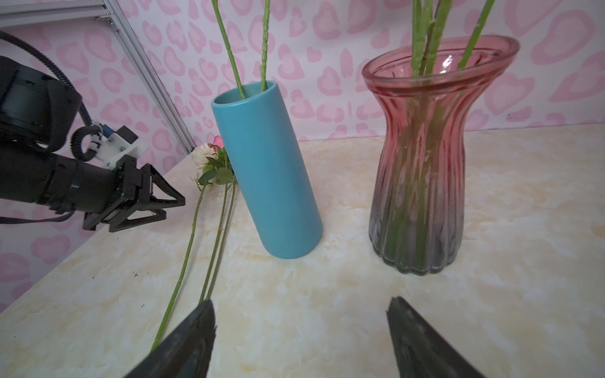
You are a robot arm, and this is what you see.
(1) Ignoring left-right and up-down, how far ahead of the fingers along the gripper's pointing direction is the blue cylinder vase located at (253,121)? (Unit: mm) Number only.
Solution: 146
(2) What lateral offset do the fingertips have to make up to be aligned with the blue cylinder vase? (Unit: mm)
Solution: left: 43
(3) Tool tip moves 110 mm along its heading. Still short of the stem located at (173,298) afterwards? Answer yes or no.
Solution: Yes.
(4) Relative to my fingertips, how far to the side is the stem located at (173,298)? (Unit: mm)
Solution: left: 183
